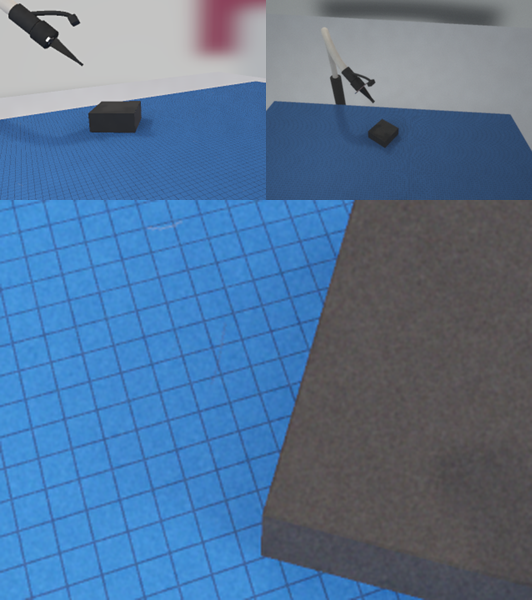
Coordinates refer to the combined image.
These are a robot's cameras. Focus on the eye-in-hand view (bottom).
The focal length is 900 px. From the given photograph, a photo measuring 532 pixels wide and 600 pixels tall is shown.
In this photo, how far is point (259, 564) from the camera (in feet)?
0.97

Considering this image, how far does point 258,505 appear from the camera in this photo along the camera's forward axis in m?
0.30

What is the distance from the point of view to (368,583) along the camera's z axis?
292mm

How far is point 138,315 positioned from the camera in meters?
0.33

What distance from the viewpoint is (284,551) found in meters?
0.28

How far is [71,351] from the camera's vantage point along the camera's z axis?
0.32m

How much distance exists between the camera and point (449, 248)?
27.4 cm

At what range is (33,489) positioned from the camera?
1.001 ft

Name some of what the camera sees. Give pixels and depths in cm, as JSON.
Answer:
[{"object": "box", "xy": [527, 409], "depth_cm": 25.6}]
